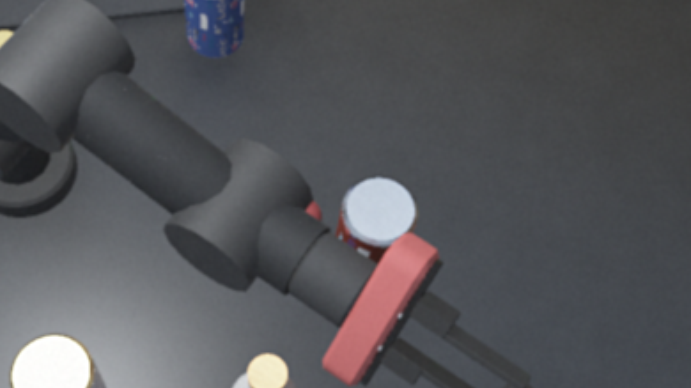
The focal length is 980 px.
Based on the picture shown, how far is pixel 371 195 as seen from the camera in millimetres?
955

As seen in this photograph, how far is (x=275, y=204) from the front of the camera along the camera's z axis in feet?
2.566

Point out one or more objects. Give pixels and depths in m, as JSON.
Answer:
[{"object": "can", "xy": [376, 215], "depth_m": 0.946}]

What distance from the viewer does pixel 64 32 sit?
0.735 metres

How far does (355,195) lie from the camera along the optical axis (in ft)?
3.127

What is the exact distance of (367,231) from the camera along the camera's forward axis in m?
0.938

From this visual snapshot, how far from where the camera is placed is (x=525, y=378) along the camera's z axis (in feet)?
2.484

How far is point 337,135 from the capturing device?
110.6 centimetres
